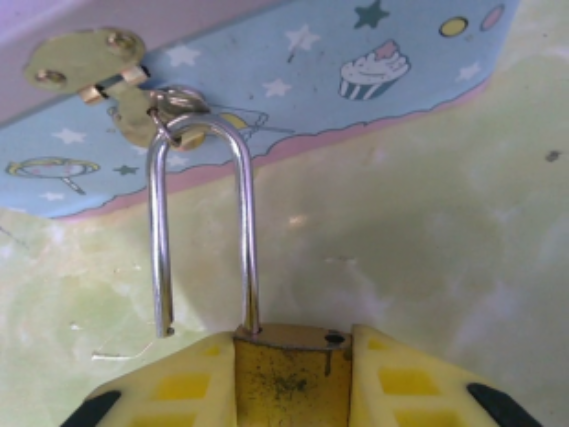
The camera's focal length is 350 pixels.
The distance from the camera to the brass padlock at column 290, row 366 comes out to 7.7cm.
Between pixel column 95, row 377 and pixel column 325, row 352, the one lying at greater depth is pixel column 95, row 377.
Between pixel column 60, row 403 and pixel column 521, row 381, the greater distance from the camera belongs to pixel column 60, row 403.
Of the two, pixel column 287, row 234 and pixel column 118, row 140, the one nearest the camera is pixel column 118, row 140.
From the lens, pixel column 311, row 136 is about 10.6cm away.
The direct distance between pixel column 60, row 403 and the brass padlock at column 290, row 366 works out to 10.0cm.
